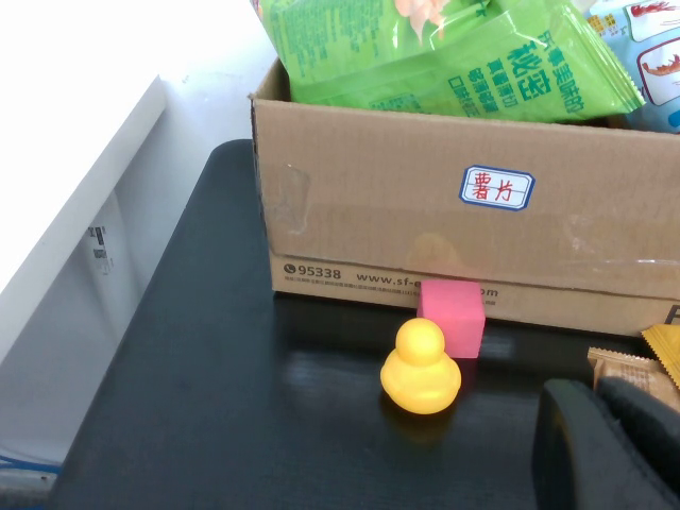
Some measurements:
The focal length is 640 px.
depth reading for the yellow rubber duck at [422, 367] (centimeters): 36.8
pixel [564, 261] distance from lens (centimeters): 38.8
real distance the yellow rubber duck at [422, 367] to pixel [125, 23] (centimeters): 40.8
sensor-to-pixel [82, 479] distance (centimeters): 33.8
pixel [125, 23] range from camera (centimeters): 56.7
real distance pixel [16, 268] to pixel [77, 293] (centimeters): 27.6
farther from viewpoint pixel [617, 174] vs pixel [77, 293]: pixel [77, 293]
